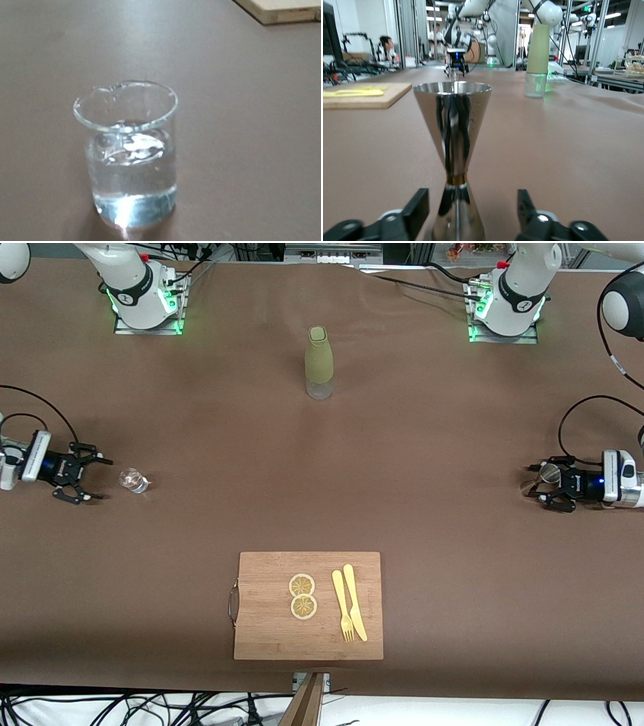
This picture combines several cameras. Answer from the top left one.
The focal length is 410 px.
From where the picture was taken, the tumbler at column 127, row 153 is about 7 inches away.
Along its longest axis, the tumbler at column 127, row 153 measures 3 inches.
